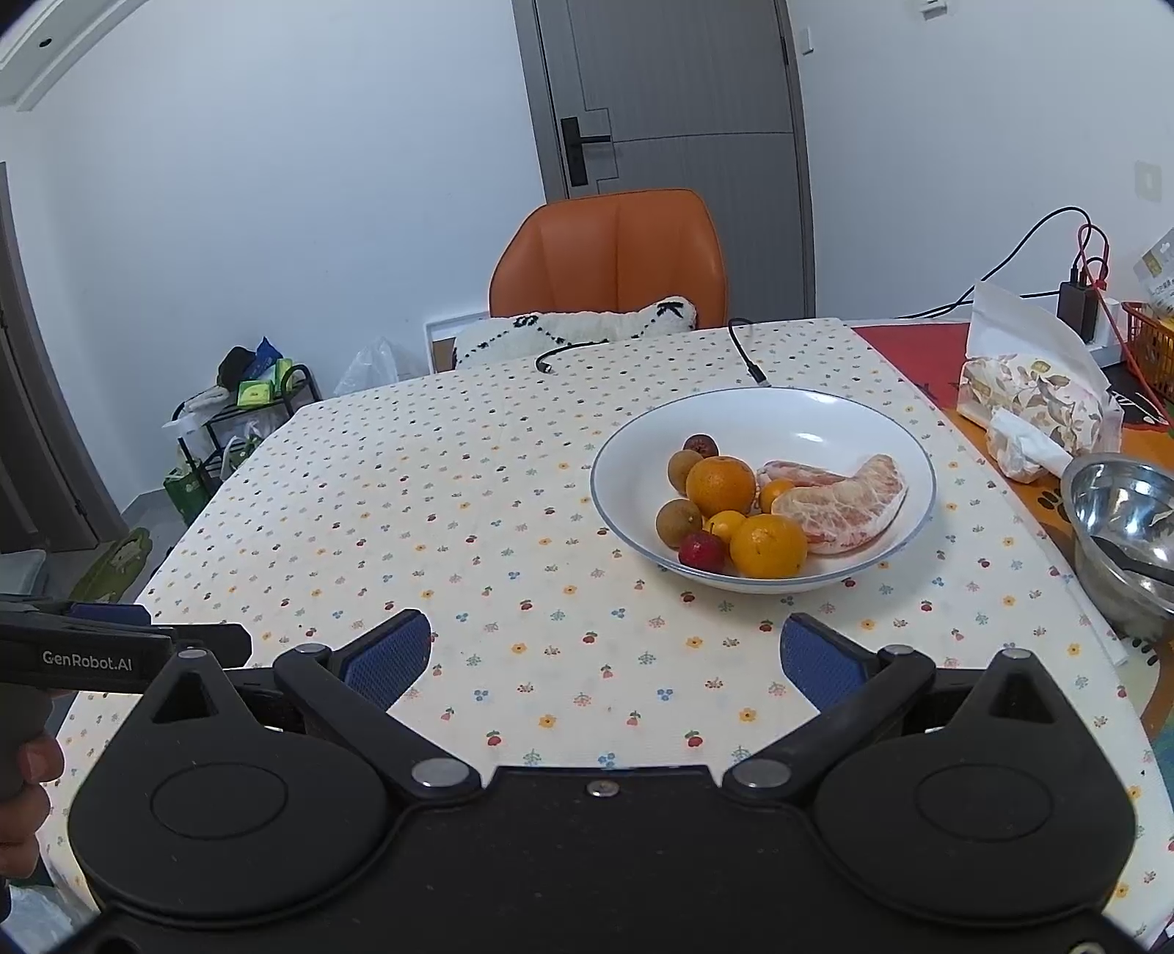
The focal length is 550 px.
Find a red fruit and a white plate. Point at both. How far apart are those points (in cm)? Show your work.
Red fruit: pixel (703, 551), depth ≈ 27.3 cm
White plate: pixel (756, 425), depth ≈ 38.9 cm
Difference across the image ≈ 9.8 cm
Depth difference = 38.9 - 27.3 = 11.6 cm
Distance = √(difference across the image² + depth difference²) = √(9.8² + 11.6²) = 15.2 cm
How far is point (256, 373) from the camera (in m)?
1.710
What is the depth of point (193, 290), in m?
1.631
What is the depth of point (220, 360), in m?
1.800
